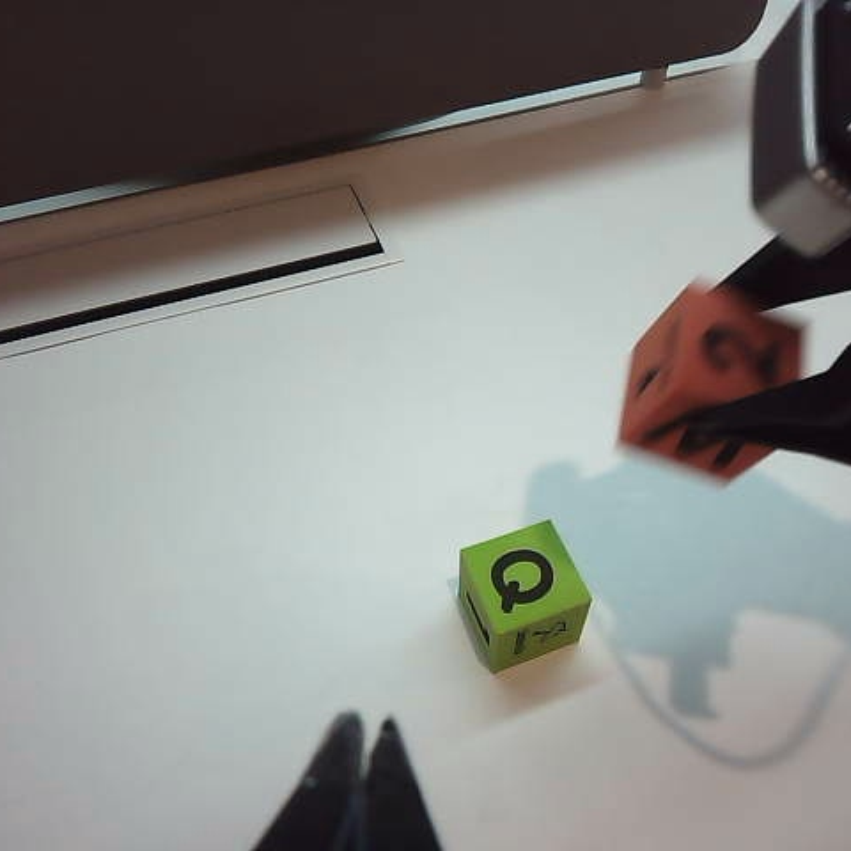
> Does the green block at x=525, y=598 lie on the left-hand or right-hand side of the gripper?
Right.
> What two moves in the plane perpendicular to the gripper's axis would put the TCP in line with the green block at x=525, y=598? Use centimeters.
4.6 cm right / 19.0 cm down.
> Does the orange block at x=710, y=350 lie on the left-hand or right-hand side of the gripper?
Right.
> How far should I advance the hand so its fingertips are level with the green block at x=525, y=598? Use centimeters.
About 24.6 cm.
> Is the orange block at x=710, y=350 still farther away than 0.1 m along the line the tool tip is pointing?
Yes.
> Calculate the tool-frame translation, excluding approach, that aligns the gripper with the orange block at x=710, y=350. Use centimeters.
10.5 cm right / 4.1 cm down.
